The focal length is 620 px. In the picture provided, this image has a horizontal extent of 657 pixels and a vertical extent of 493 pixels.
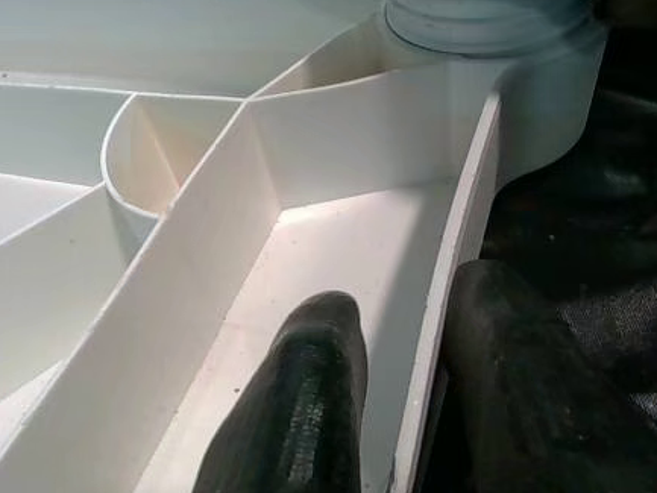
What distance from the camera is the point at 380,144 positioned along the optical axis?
0.506 ft

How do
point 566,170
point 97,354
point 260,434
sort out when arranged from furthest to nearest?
point 566,170 > point 97,354 > point 260,434

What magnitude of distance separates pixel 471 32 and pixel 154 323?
0.088 meters

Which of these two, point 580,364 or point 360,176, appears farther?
point 360,176

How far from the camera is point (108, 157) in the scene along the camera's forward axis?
0.146 meters

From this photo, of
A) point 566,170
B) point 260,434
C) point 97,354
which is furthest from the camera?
point 566,170

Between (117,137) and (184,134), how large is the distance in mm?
17

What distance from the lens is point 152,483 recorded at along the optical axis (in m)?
0.116

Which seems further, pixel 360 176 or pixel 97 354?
pixel 360 176

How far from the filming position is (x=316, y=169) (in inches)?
6.29

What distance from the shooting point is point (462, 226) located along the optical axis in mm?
102

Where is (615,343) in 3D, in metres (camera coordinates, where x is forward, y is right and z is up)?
(0.113, 0.053, -0.018)

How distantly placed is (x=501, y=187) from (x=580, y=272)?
31mm

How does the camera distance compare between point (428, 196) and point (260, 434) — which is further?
point (428, 196)

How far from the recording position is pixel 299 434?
6.4 centimetres

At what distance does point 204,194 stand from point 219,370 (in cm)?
3.7

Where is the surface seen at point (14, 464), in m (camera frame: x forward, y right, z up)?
(0.090, -0.045, -0.031)

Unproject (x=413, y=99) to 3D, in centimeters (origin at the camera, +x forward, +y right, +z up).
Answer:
(14.5, 2.0, 3.5)

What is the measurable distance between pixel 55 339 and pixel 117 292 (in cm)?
4.6

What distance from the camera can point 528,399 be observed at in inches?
2.57

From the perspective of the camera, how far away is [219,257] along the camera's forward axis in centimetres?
14.0

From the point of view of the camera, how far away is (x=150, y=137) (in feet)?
0.530

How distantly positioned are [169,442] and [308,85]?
9.1cm
